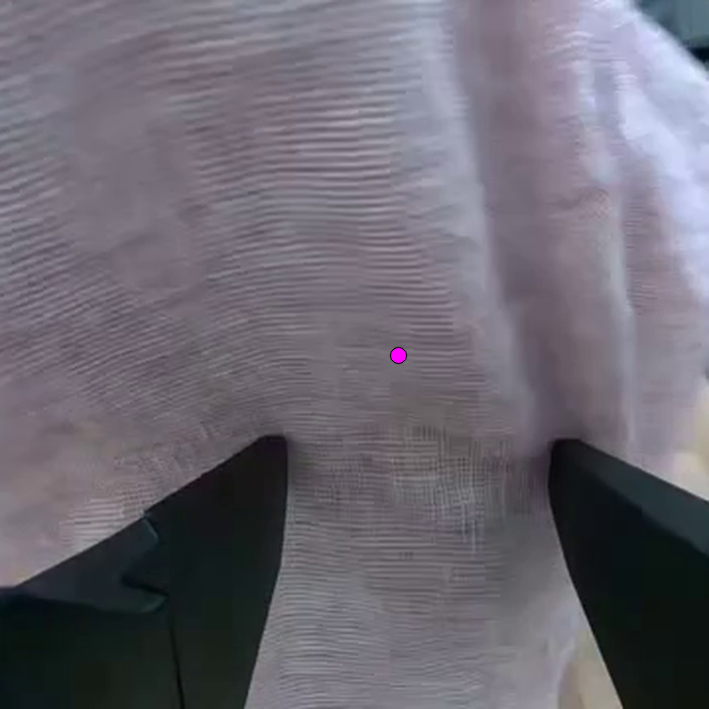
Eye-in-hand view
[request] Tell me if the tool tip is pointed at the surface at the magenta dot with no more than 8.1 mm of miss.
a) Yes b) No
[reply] b
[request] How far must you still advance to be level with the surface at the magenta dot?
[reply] 5 mm
